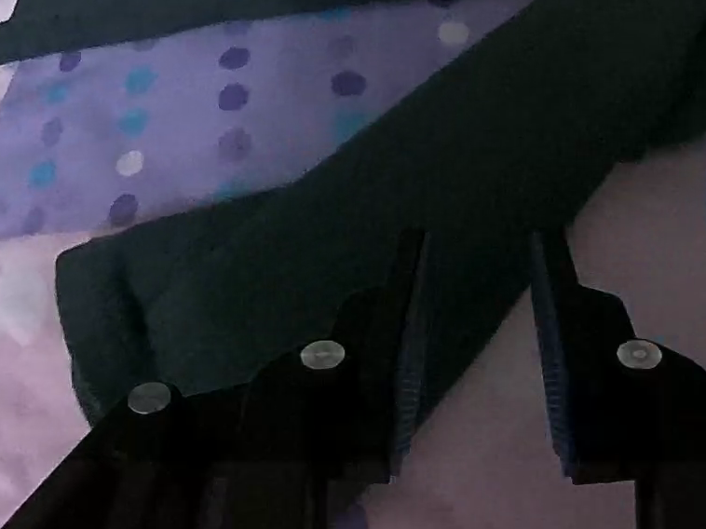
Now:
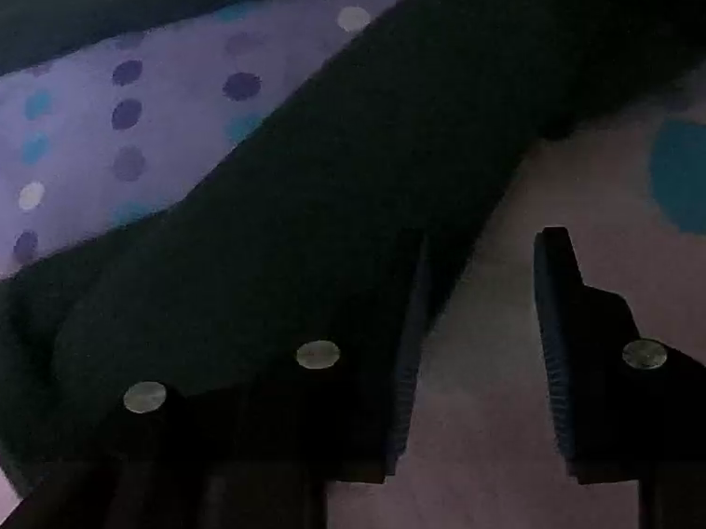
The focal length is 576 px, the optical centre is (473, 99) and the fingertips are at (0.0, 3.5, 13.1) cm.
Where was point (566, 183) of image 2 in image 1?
[634, 205]
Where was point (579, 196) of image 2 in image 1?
[645, 217]
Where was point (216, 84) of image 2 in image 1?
[323, 79]
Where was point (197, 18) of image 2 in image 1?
[304, 15]
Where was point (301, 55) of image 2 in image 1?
[405, 63]
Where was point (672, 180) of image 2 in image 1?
out of view
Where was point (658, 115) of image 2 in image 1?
out of view
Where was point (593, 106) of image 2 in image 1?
[664, 137]
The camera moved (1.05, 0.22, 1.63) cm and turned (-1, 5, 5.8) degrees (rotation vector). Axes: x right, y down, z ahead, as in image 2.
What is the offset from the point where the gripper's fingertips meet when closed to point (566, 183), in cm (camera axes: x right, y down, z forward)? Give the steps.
In image 1: (634, 205)
Lens distortion: too large to triangulate
Estimated depth ≈ 14.2 cm
Right of the camera = (x - centre x) * depth / focal length = (566 - 473) * 14.2 / 576 = 2.3 cm
Down from the camera = (y - centre y) * depth / focal length = (183 - 99) * 14.2 / 576 = 2.1 cm
From the fingertips = (right, down, depth) - fingertips = (2.3, 2.1, 14.2) - (0.0, 3.5, 13.1) = (2.3, -1.4, 1.1) cm
Between the fingers? maybe
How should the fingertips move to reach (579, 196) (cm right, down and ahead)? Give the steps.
In image 1: (645, 217)
Lens distortion: too large to triangulate
Estimated depth ≈ 14.0 cm
Right of the camera = (x - centre x) * depth / focal length = (579 - 473) * 14.0 / 576 = 2.6 cm
Down from the camera = (y - centre y) * depth / focal length = (196 - 99) * 14.0 / 576 = 2.4 cm
From the fingertips = (right, down, depth) - fingertips = (2.6, 2.4, 14.0) - (0.0, 3.5, 13.1) = (2.6, -1.1, 0.9) cm
Between the fingers? maybe
